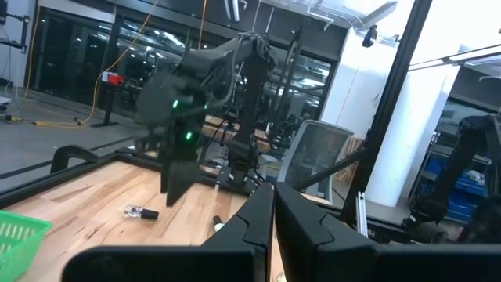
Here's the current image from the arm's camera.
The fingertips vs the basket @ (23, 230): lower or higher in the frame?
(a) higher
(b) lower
a

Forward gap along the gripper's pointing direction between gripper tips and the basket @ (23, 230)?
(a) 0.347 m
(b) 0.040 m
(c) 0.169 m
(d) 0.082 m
c

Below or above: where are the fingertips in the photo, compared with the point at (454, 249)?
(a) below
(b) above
b

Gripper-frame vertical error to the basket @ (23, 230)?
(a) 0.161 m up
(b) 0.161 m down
b

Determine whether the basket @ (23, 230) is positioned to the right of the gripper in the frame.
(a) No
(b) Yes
a

